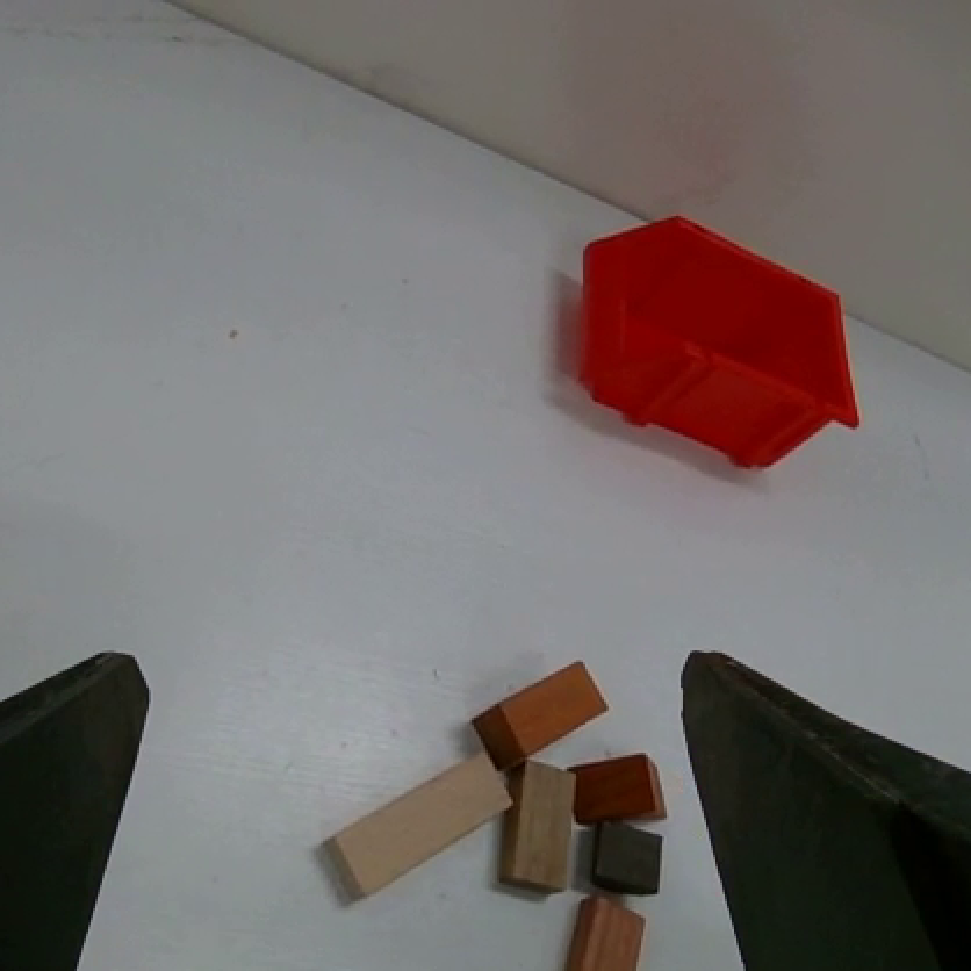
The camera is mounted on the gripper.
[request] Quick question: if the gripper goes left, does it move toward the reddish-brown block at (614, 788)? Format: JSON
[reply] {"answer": false}
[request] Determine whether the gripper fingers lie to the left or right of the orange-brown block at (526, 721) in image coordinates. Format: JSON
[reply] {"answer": "left"}
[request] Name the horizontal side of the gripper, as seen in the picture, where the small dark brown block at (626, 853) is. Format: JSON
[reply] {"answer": "right"}
